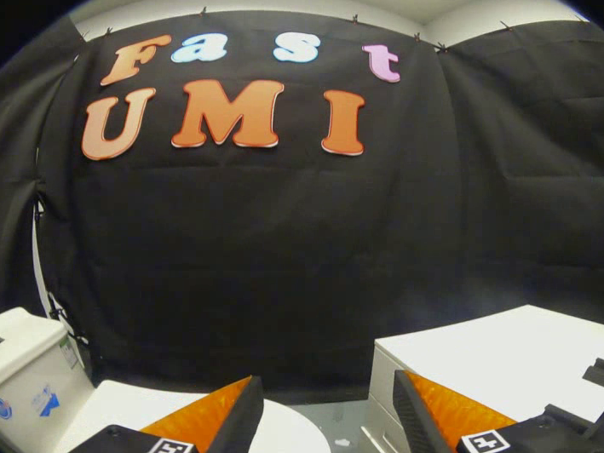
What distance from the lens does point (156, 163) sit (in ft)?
3.074

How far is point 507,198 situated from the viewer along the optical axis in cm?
96.3

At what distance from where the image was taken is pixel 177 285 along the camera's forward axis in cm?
98.6

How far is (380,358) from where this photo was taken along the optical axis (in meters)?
0.443

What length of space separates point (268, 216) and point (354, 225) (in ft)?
1.091

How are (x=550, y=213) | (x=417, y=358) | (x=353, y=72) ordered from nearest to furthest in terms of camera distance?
(x=417, y=358) → (x=550, y=213) → (x=353, y=72)

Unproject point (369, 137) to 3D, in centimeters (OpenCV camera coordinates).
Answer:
(26.4, -42.8, 107.6)

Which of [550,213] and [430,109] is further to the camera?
[430,109]

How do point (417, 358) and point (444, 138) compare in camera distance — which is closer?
point (417, 358)

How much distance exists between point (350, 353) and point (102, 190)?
4.392 feet

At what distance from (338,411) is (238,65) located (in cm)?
182.3

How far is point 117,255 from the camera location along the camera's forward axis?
0.944 m

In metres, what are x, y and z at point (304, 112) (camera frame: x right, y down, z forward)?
(0.000, -0.519, 1.024)

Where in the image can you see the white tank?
(7, 367)

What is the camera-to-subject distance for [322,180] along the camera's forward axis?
1048 millimetres

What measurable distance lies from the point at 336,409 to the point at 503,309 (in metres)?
0.961

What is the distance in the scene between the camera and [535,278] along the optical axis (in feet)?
2.737

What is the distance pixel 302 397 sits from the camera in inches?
42.67

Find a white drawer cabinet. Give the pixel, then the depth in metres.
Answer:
(506, 359), 0.306 metres
